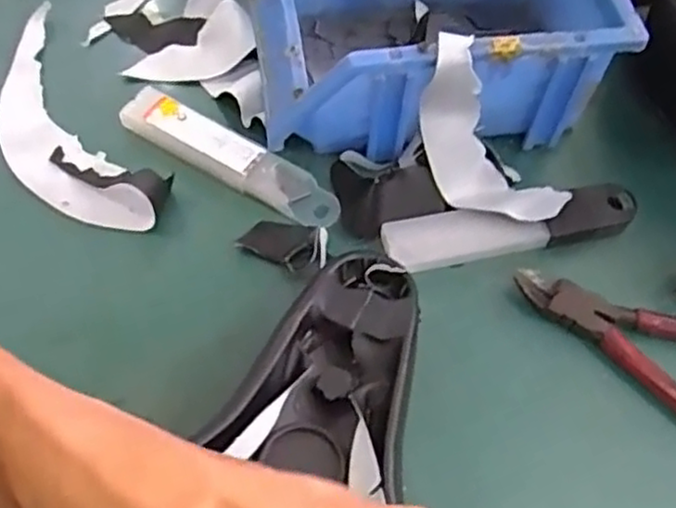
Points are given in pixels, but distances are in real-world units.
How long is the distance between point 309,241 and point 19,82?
0.195 meters

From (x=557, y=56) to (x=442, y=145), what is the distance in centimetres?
6.9

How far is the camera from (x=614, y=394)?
32.8 centimetres

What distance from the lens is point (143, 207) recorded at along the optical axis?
0.362m

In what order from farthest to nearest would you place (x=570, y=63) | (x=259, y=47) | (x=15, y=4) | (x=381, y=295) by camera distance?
(x=15, y=4) > (x=259, y=47) > (x=570, y=63) > (x=381, y=295)

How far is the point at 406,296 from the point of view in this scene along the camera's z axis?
305mm

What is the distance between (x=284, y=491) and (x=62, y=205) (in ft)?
0.785

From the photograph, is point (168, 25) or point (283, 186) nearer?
point (283, 186)

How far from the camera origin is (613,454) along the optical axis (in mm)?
320

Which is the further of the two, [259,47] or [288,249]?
[259,47]

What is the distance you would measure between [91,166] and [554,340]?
0.820 feet

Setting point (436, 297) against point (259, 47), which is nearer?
point (436, 297)

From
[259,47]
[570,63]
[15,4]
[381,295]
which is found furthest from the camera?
[15,4]

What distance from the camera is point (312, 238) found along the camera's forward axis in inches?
13.80

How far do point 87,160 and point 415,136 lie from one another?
6.73 inches

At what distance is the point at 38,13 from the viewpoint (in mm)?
421

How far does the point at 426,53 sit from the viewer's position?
31.9 cm

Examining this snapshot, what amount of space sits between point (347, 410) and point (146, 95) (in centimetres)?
21.0

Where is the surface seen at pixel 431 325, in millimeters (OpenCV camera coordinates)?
(44, 34, 337)

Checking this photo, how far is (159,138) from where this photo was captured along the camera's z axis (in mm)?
378

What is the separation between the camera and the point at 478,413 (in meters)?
0.330

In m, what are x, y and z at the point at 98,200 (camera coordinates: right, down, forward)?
(-0.121, -0.027, 0.363)

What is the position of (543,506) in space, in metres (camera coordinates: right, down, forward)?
(0.091, 0.112, 0.319)
